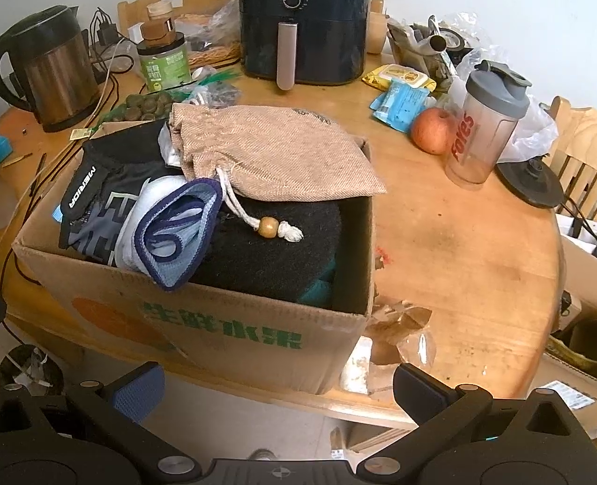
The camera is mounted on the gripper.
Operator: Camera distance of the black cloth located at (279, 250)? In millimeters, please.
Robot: 204 mm
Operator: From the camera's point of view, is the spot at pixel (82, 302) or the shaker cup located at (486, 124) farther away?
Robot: the shaker cup located at (486, 124)
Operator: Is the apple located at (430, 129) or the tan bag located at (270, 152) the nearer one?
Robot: the tan bag
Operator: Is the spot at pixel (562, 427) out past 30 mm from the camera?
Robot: yes
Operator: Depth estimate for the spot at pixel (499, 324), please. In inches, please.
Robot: 13.8 in
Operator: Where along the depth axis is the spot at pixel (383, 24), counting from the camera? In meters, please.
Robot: 0.715 m
